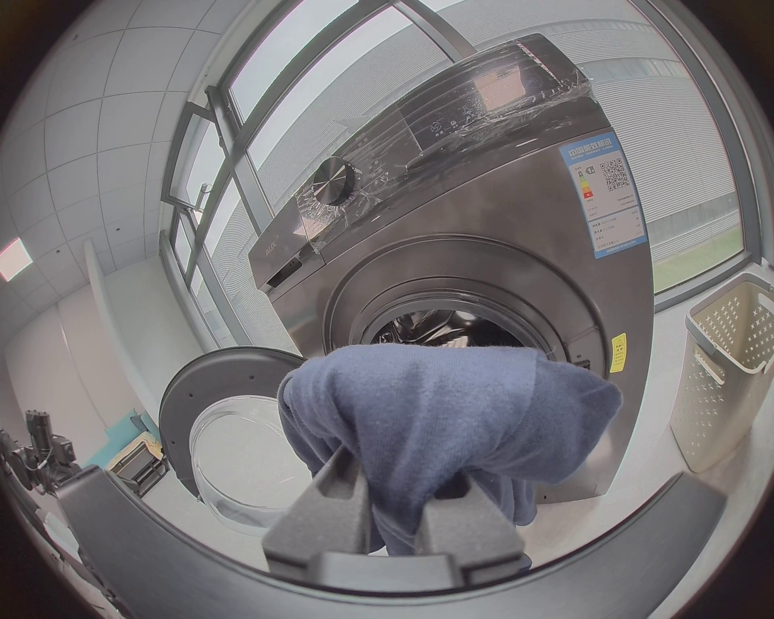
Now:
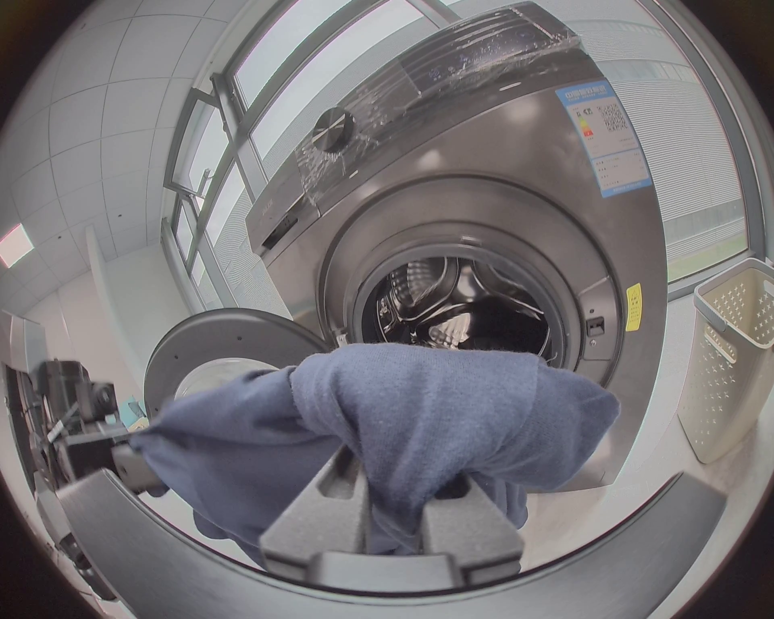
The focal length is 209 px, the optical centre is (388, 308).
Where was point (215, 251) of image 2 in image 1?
[213, 261]
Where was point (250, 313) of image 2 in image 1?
[261, 352]
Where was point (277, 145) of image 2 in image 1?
[272, 156]
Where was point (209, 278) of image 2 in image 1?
[207, 288]
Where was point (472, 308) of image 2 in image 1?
[470, 332]
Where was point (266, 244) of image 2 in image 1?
[271, 283]
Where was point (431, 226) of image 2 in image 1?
[431, 280]
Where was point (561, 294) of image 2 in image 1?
[550, 342]
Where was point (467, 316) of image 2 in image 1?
[466, 338]
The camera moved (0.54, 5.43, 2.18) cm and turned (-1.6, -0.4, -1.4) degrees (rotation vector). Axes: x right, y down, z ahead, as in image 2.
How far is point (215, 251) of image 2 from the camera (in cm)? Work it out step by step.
Match in image 1: (213, 261)
Lens distortion: too large to triangulate
Depth by eye ~ 203.7 cm
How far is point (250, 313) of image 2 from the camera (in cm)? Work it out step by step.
Match in image 1: (261, 352)
Lens distortion: too large to triangulate
Depth by eye ~ 31.2 cm
